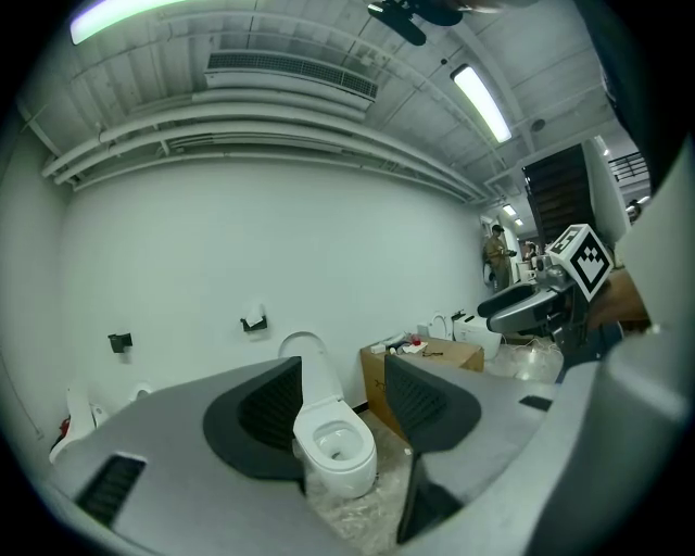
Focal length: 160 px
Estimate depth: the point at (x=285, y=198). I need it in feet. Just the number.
4.3
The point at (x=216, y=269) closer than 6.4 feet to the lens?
Yes.
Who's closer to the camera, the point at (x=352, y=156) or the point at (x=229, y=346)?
point at (x=229, y=346)
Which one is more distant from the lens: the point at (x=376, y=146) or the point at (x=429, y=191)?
point at (x=429, y=191)
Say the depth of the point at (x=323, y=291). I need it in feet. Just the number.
4.5
